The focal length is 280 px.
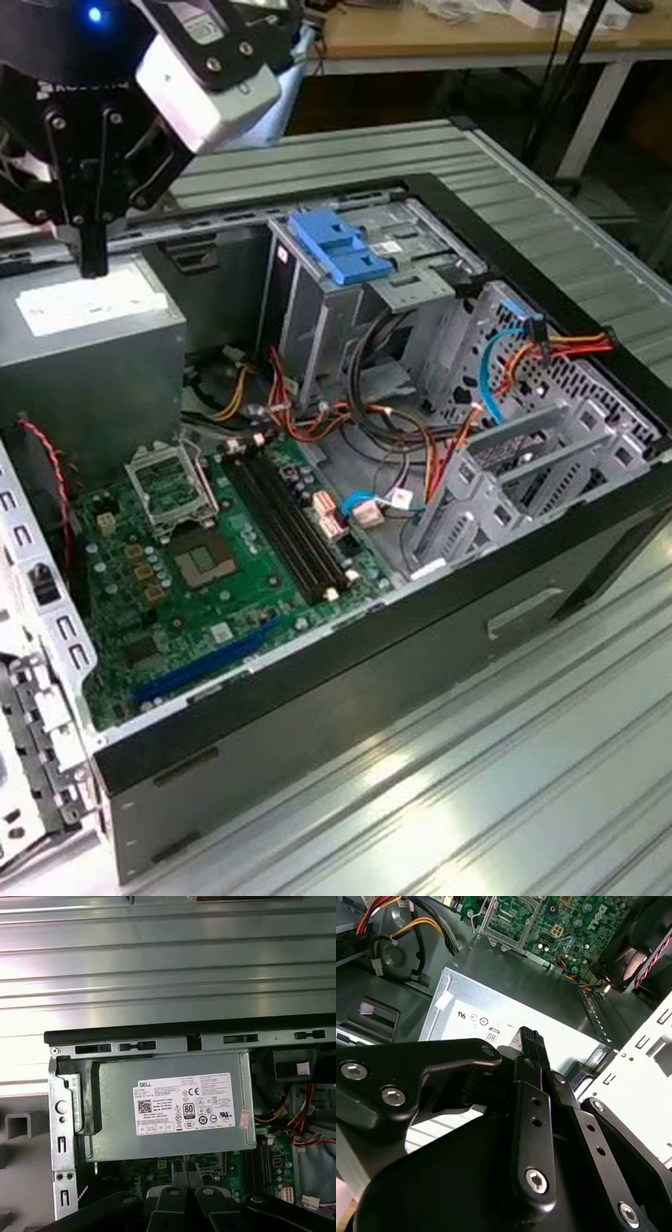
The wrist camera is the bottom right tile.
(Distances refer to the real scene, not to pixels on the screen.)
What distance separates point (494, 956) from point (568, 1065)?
0.126m

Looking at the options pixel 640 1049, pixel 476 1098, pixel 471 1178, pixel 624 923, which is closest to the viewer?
pixel 471 1178

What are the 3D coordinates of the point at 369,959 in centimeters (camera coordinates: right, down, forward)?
(-16.1, -12.5, 33.1)

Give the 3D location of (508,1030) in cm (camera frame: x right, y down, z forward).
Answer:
(0.4, -2.6, 21.3)

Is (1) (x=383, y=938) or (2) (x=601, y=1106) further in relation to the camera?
(1) (x=383, y=938)

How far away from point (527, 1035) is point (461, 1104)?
6.5 cm

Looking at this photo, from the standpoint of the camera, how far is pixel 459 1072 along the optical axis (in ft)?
0.338

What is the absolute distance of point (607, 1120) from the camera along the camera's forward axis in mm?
109

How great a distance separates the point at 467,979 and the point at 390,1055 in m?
0.122

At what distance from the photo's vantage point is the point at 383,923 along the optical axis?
312 millimetres

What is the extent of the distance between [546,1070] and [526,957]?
0.223m

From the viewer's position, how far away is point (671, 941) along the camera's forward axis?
0.166 metres

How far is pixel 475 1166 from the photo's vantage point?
2.75 inches

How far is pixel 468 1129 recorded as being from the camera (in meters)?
0.081

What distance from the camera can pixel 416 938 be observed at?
32.2cm

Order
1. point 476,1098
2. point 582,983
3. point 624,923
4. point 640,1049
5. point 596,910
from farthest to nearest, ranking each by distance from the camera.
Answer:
point 582,983 → point 596,910 → point 624,923 → point 640,1049 → point 476,1098

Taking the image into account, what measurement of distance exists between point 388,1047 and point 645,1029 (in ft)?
0.549

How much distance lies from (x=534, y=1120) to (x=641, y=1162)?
0.138 feet

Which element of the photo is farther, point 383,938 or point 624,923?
point 383,938

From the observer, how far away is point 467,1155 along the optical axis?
0.236 ft

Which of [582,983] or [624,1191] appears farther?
[582,983]

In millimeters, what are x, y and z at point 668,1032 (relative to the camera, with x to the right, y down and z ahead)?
(222, -43, 365)

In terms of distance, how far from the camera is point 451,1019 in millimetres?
211
